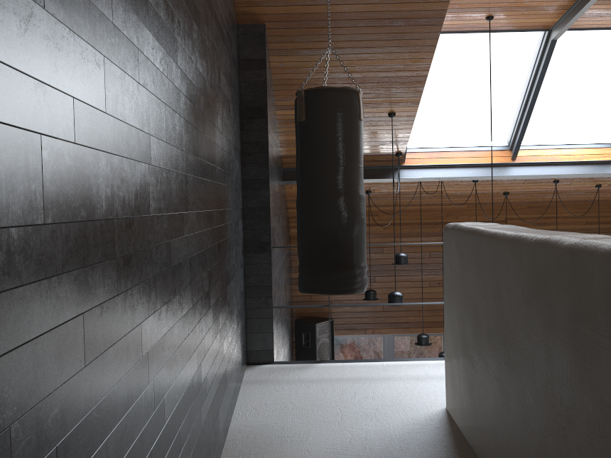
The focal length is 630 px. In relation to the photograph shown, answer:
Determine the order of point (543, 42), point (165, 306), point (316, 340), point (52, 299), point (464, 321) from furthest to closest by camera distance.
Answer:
point (316, 340)
point (543, 42)
point (464, 321)
point (165, 306)
point (52, 299)

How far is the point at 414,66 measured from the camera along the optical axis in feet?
17.7

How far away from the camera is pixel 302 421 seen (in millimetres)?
3599

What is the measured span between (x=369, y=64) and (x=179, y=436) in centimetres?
403

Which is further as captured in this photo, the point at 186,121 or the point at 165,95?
the point at 186,121

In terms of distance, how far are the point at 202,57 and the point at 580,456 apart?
2.14 m

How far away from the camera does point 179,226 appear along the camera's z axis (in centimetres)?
213

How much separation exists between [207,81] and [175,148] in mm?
949

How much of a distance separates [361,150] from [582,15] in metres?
3.25

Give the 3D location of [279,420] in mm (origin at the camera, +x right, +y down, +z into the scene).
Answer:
(-149, 1098, 3634)

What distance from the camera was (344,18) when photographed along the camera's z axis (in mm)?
4779

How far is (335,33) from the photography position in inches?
195

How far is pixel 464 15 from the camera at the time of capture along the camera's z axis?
5710 millimetres

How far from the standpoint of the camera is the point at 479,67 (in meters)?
6.53

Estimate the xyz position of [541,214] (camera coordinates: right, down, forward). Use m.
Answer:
(3.37, -0.20, 8.98)

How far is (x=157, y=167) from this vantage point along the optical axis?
1.81 meters

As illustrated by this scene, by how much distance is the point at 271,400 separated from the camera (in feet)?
13.1

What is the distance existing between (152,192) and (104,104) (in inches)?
18.1

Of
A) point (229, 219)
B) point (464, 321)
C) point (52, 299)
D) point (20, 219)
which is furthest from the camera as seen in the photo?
point (229, 219)

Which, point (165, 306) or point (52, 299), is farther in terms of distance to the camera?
point (165, 306)

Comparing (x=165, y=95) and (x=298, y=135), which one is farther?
(x=298, y=135)

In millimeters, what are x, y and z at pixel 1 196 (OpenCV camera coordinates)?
(-402, -43, 837)

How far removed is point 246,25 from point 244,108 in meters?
0.64
